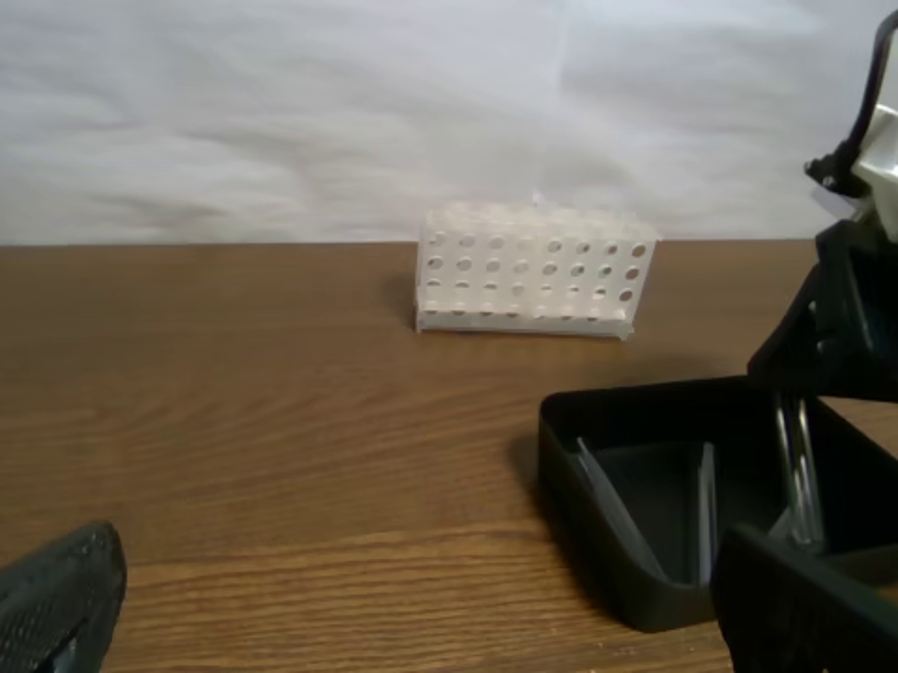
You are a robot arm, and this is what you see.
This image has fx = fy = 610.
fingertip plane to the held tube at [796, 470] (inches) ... 8.0
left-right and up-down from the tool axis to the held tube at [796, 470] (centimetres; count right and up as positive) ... 19.5, -13.6
